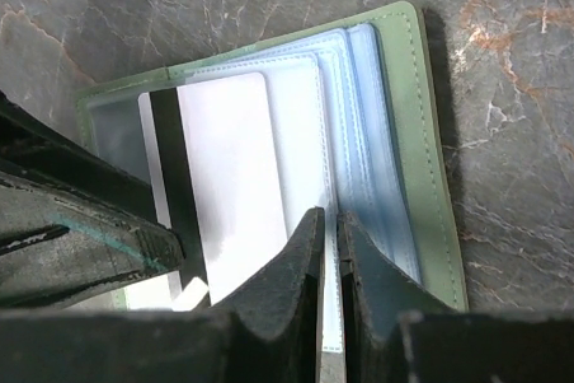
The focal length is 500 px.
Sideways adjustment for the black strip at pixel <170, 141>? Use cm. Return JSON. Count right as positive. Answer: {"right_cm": -6}
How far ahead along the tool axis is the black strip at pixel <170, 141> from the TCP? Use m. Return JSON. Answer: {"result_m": 0.04}
